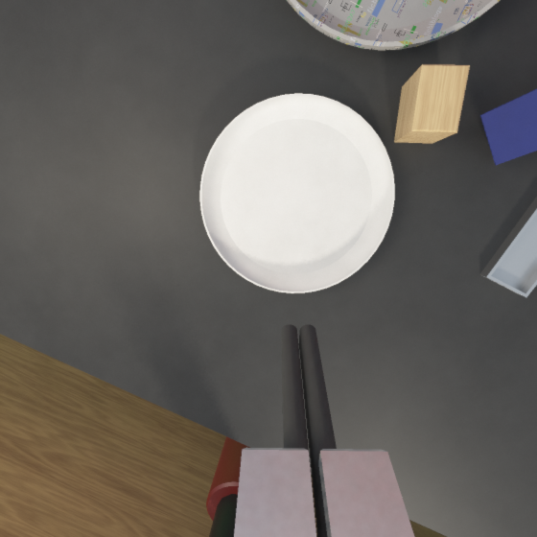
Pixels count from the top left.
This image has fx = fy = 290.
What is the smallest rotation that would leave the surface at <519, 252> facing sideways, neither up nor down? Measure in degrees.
around 90°
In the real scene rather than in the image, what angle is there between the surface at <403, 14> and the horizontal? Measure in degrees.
around 0°
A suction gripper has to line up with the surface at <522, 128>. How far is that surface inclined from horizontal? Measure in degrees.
around 31°
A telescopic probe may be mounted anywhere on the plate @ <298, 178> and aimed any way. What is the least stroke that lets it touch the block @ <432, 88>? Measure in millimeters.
around 15 millimetres
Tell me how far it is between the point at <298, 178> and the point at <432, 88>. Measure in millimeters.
around 130 millimetres
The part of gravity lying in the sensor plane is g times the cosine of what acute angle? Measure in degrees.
around 76°
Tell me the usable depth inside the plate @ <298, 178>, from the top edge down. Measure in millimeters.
around 15 millimetres
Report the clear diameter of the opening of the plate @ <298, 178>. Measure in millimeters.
around 188 millimetres
